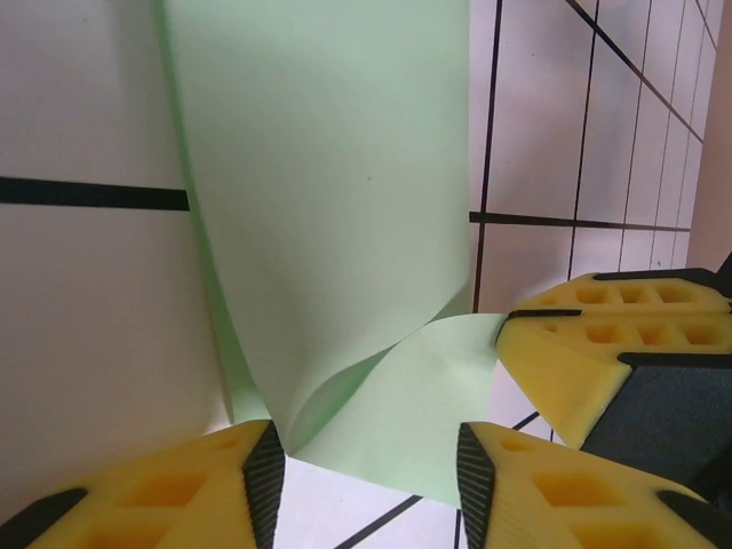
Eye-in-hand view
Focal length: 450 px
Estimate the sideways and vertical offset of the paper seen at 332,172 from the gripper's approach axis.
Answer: 10 mm to the left, 45 mm up
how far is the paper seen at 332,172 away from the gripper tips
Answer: Roughly 64 mm
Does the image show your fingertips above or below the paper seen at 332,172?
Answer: Below
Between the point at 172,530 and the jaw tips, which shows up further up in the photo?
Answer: The jaw tips
